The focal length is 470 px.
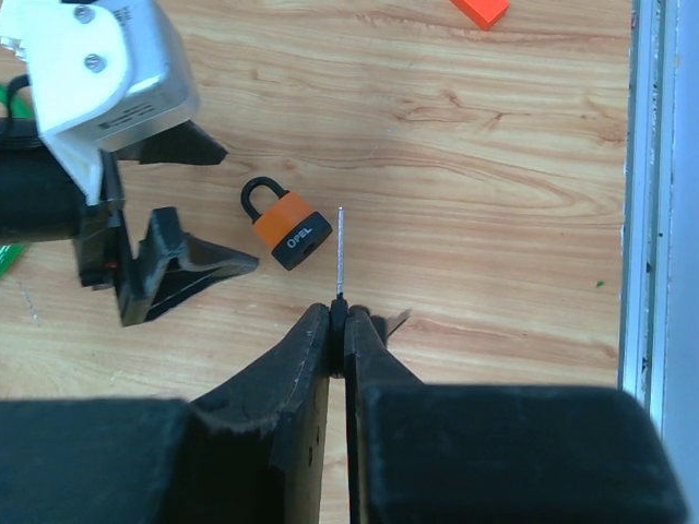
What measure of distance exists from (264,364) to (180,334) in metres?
0.28

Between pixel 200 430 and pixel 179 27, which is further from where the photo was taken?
pixel 179 27

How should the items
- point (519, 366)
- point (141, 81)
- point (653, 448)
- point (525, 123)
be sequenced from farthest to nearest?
point (525, 123) → point (519, 366) → point (141, 81) → point (653, 448)

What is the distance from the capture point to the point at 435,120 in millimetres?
371

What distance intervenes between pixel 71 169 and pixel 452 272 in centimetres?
25.8

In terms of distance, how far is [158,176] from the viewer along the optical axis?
373 mm

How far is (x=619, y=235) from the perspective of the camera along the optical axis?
0.35m

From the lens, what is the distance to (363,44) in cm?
38.3

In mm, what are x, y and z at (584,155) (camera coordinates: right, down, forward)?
(185, -84, 363)

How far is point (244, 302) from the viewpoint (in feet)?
1.17

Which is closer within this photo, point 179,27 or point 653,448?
point 653,448

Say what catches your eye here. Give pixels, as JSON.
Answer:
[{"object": "key", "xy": [341, 251]}]

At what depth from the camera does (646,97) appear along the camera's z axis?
1.252 ft

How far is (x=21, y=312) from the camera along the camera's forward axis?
360 millimetres

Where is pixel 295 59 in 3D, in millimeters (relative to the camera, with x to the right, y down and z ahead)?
(-44, -166, 384)

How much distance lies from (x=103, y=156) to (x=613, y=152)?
1.167 ft

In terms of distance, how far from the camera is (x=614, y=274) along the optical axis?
34.8 cm

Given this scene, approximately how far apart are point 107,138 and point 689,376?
1.349 feet
